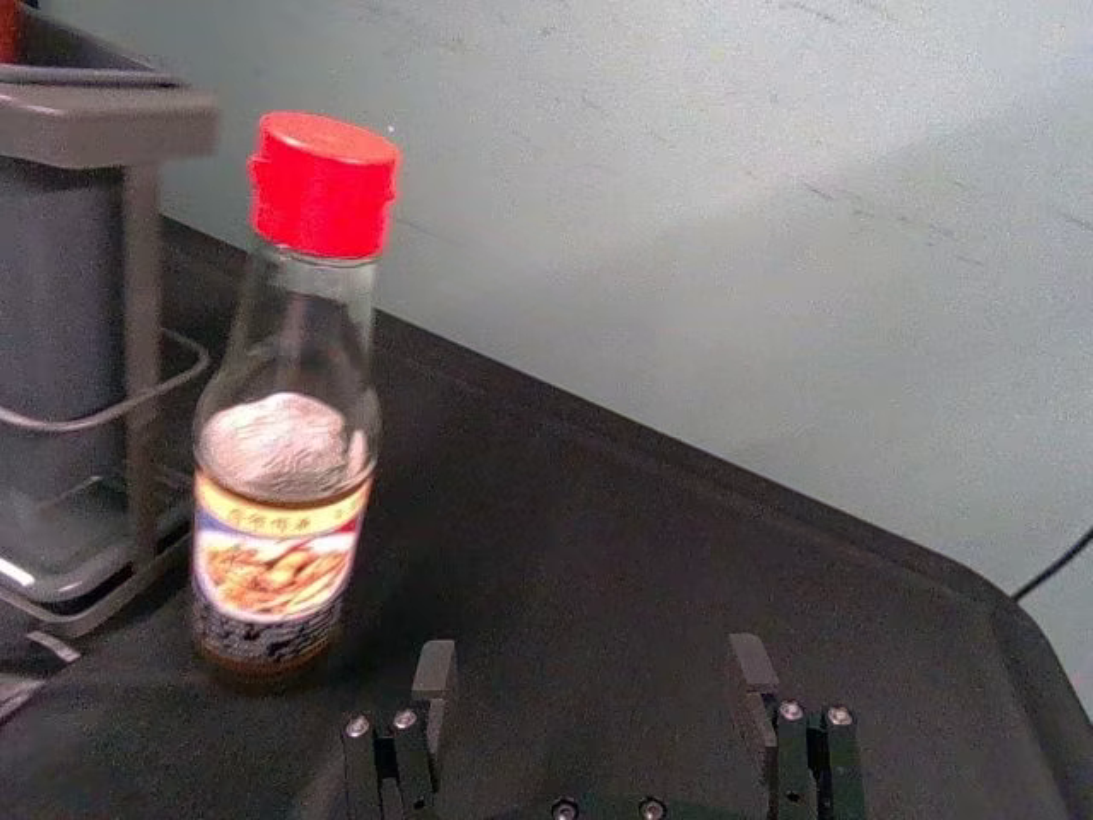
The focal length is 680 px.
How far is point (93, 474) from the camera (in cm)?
20.8
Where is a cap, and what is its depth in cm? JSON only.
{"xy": [320, 169], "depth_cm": 13.3}
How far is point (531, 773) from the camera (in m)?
0.231
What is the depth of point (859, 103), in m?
0.579
